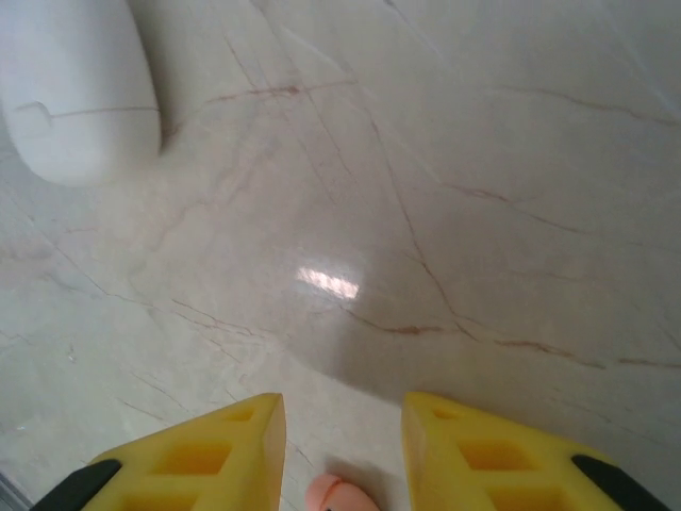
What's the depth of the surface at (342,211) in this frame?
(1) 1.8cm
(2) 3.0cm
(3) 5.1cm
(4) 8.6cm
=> (4) 8.6cm
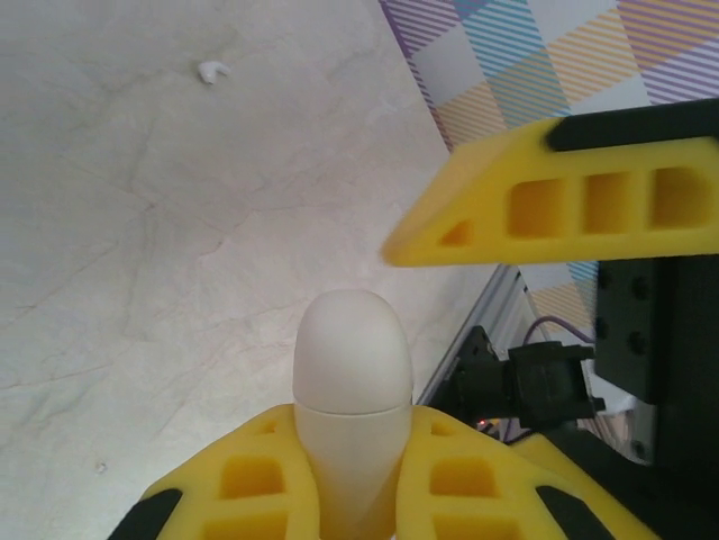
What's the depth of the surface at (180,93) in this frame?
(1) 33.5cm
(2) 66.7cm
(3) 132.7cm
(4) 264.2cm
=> (1) 33.5cm
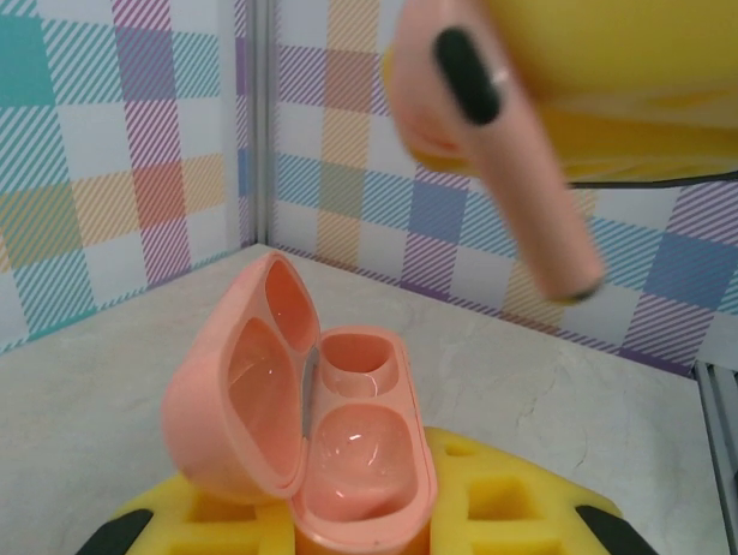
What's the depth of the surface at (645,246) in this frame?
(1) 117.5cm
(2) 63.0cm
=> (2) 63.0cm
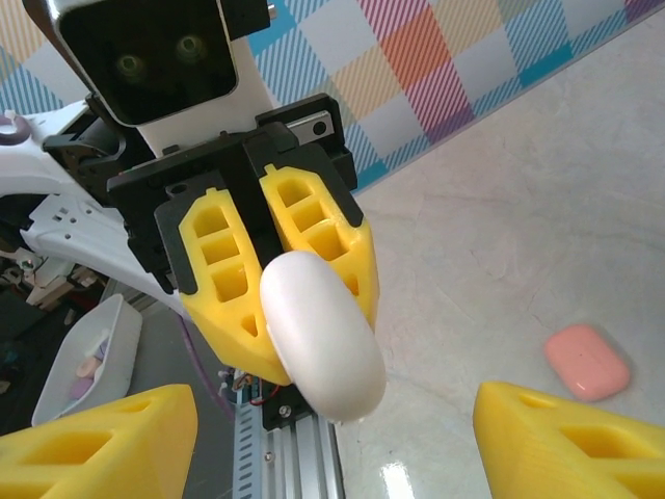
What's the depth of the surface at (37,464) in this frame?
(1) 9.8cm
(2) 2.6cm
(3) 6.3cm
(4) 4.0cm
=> (3) 6.3cm
